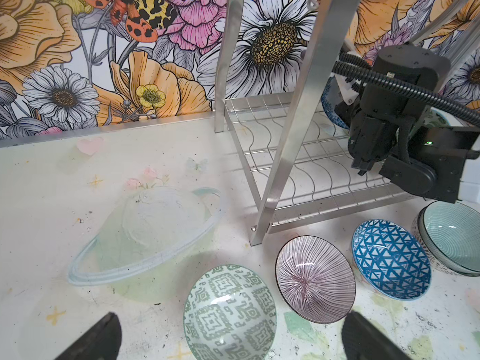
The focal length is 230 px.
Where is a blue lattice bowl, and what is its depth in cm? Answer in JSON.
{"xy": [390, 258], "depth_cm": 38.3}
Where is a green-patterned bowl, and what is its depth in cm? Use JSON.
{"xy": [230, 318], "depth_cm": 33.1}
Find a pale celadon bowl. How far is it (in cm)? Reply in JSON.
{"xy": [463, 240], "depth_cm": 38.5}
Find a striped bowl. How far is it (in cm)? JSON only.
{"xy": [314, 279], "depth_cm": 36.0}
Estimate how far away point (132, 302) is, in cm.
34.1
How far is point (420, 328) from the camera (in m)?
0.349
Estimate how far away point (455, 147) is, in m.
0.230
